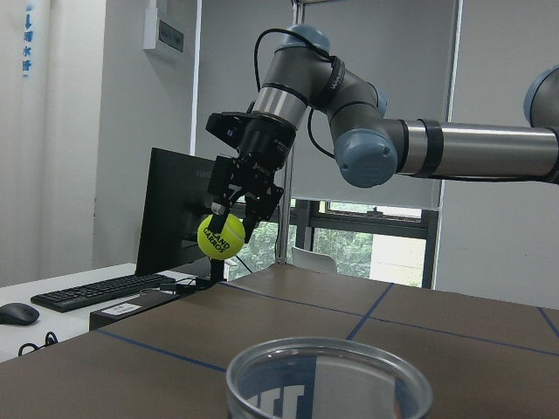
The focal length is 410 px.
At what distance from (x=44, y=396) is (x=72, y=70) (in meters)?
2.084

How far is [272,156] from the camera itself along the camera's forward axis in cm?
56.4

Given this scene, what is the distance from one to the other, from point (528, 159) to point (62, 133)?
2255 millimetres

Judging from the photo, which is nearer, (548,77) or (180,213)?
(548,77)

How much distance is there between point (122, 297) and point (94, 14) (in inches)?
63.37

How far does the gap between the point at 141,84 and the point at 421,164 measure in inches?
85.32

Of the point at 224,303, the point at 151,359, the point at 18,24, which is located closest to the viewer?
the point at 151,359

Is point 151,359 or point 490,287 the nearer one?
point 151,359

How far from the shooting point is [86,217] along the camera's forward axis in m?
2.165

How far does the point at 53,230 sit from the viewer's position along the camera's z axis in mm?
2240

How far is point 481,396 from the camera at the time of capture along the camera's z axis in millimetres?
580

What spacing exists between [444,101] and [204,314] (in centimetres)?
203.2

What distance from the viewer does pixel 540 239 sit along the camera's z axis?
2.069m

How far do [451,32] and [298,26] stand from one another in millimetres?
2095

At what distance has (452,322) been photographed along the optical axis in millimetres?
916

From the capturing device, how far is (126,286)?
4.192 ft

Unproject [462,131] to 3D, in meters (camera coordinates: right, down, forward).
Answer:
(0.249, -0.109, 0.553)

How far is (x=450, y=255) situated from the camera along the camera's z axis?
223.1cm

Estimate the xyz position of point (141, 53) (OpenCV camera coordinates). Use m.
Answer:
(-0.797, -0.908, 2.333)

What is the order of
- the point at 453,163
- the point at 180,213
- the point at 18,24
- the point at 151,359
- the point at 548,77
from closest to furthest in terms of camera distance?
the point at 453,163, the point at 151,359, the point at 548,77, the point at 180,213, the point at 18,24

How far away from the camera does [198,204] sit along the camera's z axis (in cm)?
121.2

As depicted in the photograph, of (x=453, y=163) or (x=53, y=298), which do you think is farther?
(x=53, y=298)

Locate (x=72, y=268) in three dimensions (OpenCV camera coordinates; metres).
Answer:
(-1.133, 0.313, 2.213)
